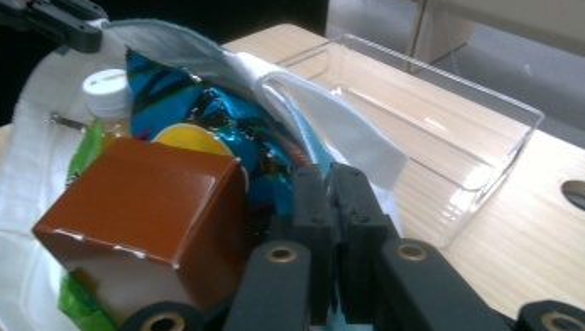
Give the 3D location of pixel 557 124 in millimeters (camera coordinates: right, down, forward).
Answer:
(1128, -177, 1559)

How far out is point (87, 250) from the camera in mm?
138

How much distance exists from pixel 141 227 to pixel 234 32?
1515mm

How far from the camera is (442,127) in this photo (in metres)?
0.463

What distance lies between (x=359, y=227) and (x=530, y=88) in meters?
2.058

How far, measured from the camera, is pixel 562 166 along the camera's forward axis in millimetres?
415

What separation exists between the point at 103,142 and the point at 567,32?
1591 mm

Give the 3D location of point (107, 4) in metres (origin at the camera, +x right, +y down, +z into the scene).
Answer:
(-0.575, -0.502, 1.139)

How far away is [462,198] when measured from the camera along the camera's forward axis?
0.374 meters

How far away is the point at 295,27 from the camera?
0.684m

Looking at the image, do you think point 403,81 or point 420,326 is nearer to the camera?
point 420,326

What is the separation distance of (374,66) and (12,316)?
1.734 ft

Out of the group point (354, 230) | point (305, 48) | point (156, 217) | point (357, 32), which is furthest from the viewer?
point (357, 32)

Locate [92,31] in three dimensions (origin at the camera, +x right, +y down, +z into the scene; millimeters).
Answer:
(-131, -88, 239)

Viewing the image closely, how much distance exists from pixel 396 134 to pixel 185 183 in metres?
0.350

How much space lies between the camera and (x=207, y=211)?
0.466 feet

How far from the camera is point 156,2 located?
1.240m

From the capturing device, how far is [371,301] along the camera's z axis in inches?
3.19

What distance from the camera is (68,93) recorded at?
0.279 meters

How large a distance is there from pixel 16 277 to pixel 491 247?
401 mm

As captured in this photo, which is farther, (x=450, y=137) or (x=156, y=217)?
(x=450, y=137)

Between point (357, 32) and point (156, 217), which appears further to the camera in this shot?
point (357, 32)

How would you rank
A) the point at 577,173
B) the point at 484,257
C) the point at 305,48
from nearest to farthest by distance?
1. the point at 484,257
2. the point at 577,173
3. the point at 305,48
